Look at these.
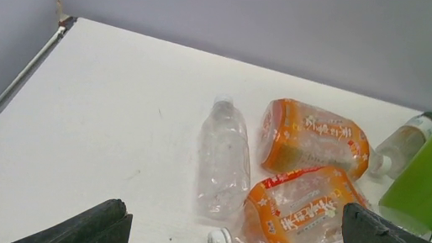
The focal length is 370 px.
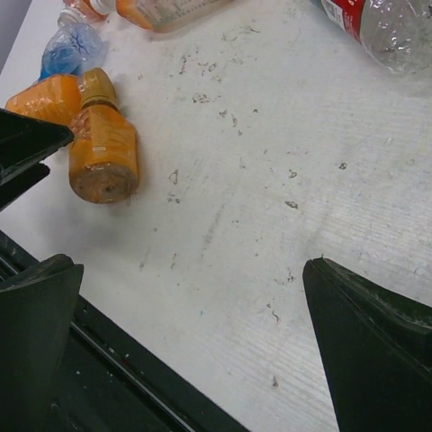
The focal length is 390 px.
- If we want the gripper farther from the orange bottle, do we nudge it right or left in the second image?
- Right
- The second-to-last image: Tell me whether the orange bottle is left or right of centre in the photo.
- Right
